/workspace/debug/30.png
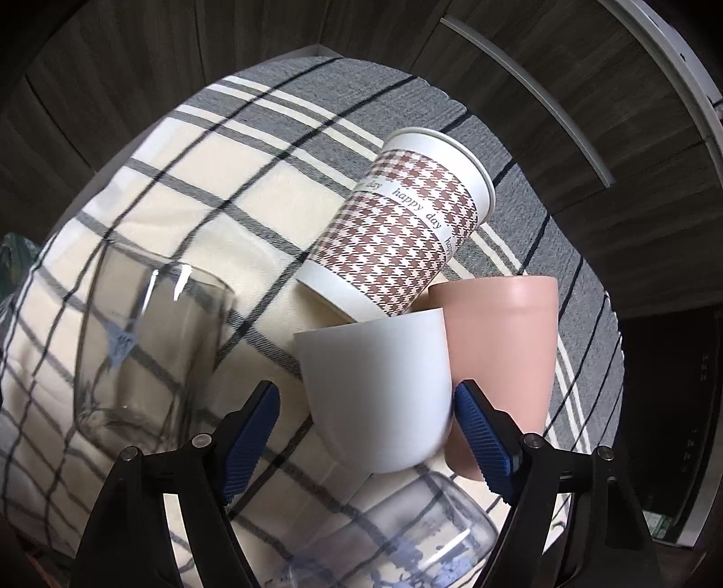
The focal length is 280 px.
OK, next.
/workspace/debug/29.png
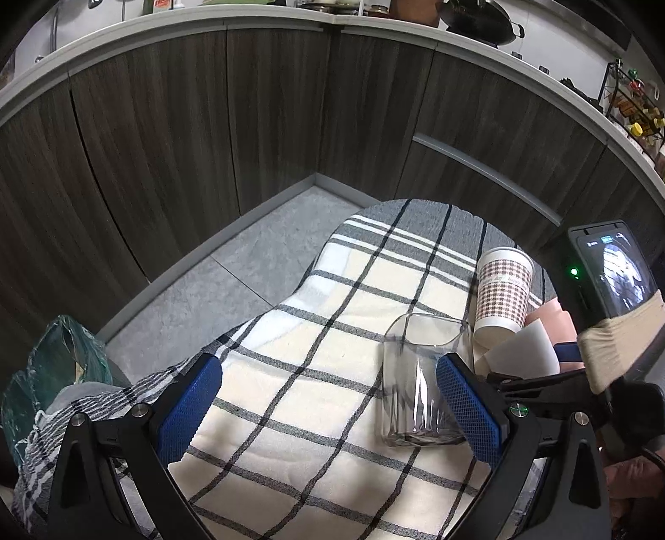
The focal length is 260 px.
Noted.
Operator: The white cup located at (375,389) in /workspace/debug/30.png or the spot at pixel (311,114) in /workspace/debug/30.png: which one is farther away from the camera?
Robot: The spot at pixel (311,114) in /workspace/debug/30.png is farther.
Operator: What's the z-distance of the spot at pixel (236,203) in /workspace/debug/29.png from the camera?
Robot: Its depth is about 84.4 centimetres.
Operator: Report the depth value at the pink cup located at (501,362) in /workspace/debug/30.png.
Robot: Estimated at 10.9 centimetres.
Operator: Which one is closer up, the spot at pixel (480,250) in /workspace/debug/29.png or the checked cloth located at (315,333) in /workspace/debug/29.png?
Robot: Looks like the checked cloth located at (315,333) in /workspace/debug/29.png.
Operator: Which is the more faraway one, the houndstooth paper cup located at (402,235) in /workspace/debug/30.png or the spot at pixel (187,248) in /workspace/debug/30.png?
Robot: The spot at pixel (187,248) in /workspace/debug/30.png, by depth.
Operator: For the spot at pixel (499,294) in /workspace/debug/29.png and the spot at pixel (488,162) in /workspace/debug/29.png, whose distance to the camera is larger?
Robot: That would be the spot at pixel (488,162) in /workspace/debug/29.png.
